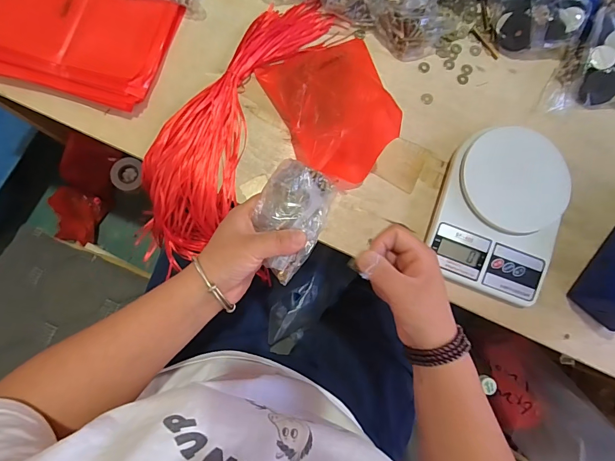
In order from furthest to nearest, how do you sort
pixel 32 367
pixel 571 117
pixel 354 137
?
pixel 571 117 → pixel 354 137 → pixel 32 367

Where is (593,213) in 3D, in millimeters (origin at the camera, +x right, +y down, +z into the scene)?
(390, -24, 514)

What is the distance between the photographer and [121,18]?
45.1 centimetres

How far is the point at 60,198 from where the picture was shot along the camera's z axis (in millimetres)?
742

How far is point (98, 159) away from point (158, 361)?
613 millimetres

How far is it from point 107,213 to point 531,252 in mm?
828

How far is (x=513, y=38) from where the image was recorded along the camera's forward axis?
1.657 ft

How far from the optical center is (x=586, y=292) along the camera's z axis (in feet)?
1.566

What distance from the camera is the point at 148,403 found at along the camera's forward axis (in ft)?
0.829

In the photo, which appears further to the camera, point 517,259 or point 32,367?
point 517,259

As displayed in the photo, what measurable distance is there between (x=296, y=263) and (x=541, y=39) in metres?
0.451

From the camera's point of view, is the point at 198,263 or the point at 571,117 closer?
the point at 198,263

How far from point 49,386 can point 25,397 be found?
0.64 inches

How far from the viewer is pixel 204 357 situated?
0.455 m

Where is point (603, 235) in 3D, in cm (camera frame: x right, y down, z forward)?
(39.3, 0.7, 50.1)

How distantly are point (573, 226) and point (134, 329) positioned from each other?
22.03 inches

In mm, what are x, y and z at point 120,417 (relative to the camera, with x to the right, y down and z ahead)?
(-126, 126, 243)

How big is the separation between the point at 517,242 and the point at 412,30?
30.8cm

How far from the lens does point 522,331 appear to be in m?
0.483

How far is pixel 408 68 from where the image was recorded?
51.2 cm

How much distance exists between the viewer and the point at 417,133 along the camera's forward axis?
0.500m

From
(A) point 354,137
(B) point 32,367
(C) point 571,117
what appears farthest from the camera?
(C) point 571,117

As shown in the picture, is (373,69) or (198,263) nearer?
(198,263)
